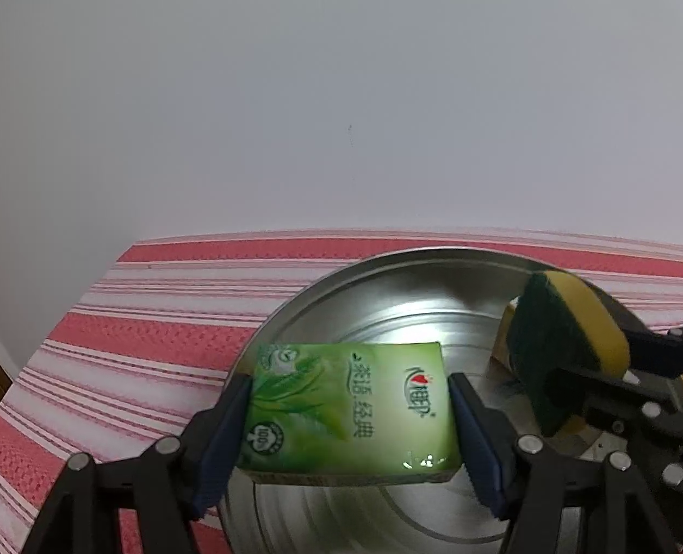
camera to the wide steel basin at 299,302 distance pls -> approximately 186 mm
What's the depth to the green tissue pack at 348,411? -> approximately 92 mm
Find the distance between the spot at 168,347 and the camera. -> approximately 234 mm
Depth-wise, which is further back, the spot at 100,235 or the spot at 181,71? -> the spot at 100,235
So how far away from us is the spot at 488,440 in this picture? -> approximately 69 mm
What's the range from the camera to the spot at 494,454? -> approximately 64 mm
